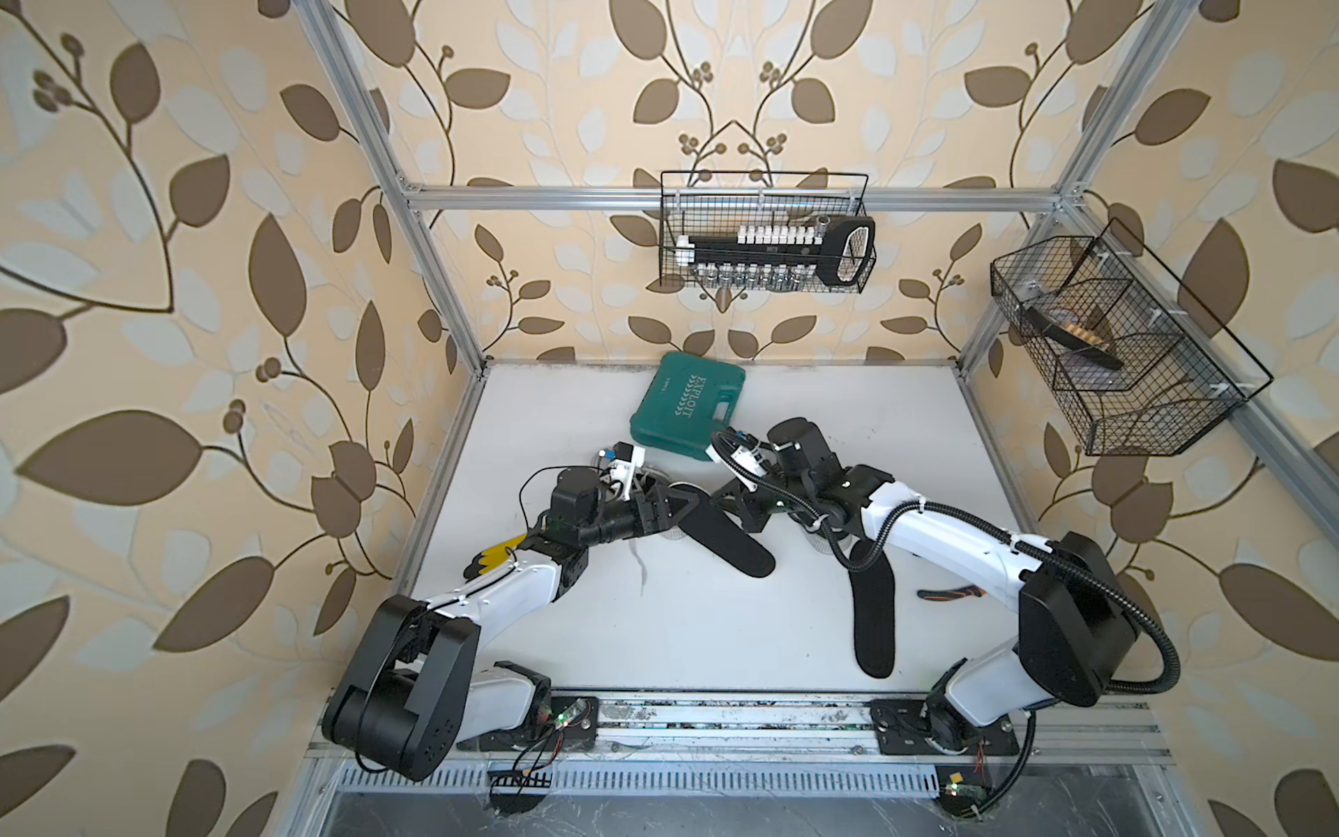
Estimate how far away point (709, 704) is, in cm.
78.2
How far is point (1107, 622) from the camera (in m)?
0.460
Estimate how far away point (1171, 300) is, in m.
0.734
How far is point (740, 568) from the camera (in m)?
0.867
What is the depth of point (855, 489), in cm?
61.5
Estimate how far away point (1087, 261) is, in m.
0.849
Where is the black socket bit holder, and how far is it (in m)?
(842, 252), 0.858 m
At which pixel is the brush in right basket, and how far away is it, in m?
(1068, 328), 0.763 m
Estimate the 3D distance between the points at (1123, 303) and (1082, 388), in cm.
15.0
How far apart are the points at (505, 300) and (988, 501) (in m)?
1.085
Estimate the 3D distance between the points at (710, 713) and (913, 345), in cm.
91.6
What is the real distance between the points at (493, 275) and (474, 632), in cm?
83.2
